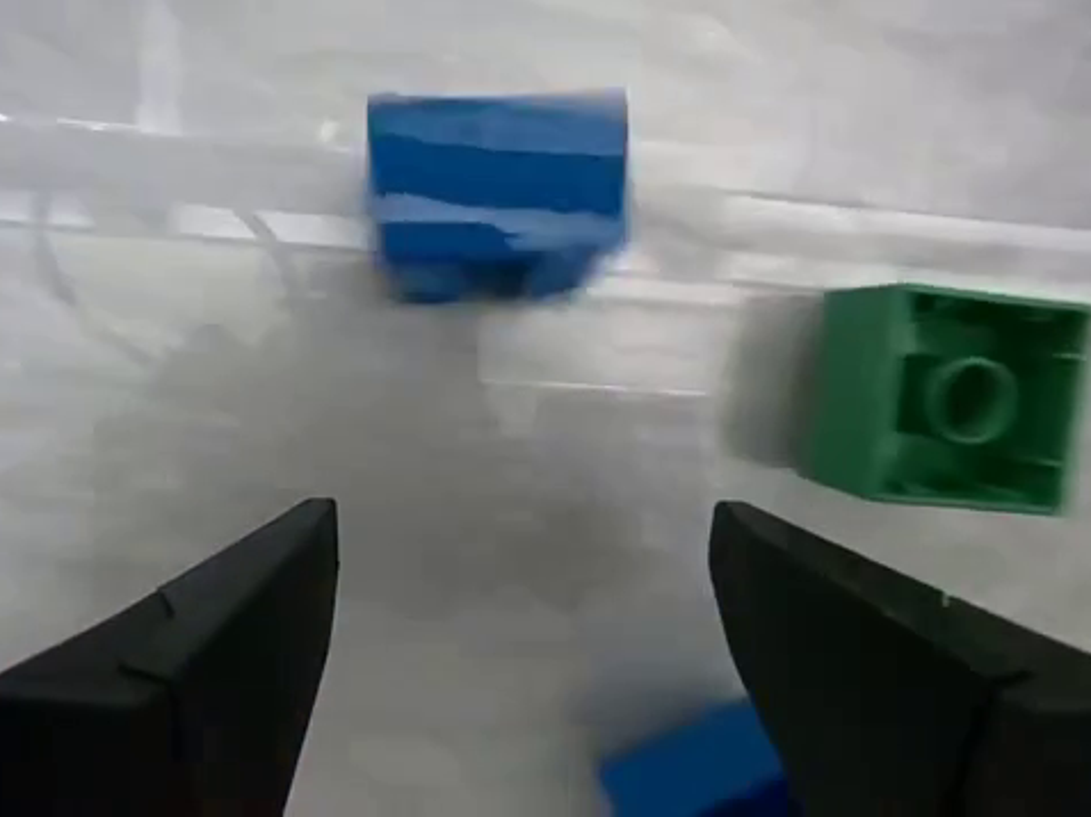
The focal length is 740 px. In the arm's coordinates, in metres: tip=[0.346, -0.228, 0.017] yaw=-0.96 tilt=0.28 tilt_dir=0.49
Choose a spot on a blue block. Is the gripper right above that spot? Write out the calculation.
Blue block: at (704, 770)
Spot straight below the gripper: (512, 497)
Error right in the image ≈ 0.031 m
Error up in the image ≈ -0.043 m
Image right, in the arm's axes = (cos(yaw), sin(yaw)) = (cos(-0.96), sin(-0.96)) = (0.574, -0.819)
Image up, in the arm's axes = (-sin(yaw), cos(yaw)) = (0.819, 0.574)
Move = error right * image right + error up * image up = 0.031 * (0.574, -0.819) + (-0.043) * (0.819, 0.574) = (-0.017, -0.050) m
Goal = tip + move = (0.346, -0.228) + (-0.017, -0.050) = (0.329, -0.278) m
Distance to move = sqrt((-0.017)^2 + (-0.050)^2) = 0.053 m
Lined up (within 0.02 m)? 0.053 >= 0.02, so no
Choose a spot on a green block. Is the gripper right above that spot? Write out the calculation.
Green block: at (952, 363)
Spot straight below the gripper: (512, 497)
Error right in the image ≈ 0.067 m
Error up in the image ≈ 0.024 m
Image right, in the arm's axes = (cos(yaw), sin(yaw)) = (cos(-0.96), sin(-0.96)) = (0.574, -0.819)
Image up, in the arm's axes = (-sin(yaw), cos(yaw)) = (0.819, 0.574)
Move = error right * image right + error up * image up = 0.067 * (0.574, -0.819) + 0.024 * (0.819, 0.574) = (0.058, -0.041) m
Goal = tip + move = (0.346, -0.228) + (0.058, -0.041) = (0.404, -0.269) m
Distance to move = sqrt(0.058^2 + (-0.041)^2) = 0.071 m
Lined up (within 0.02 m)? 0.071 >= 0.02, so no
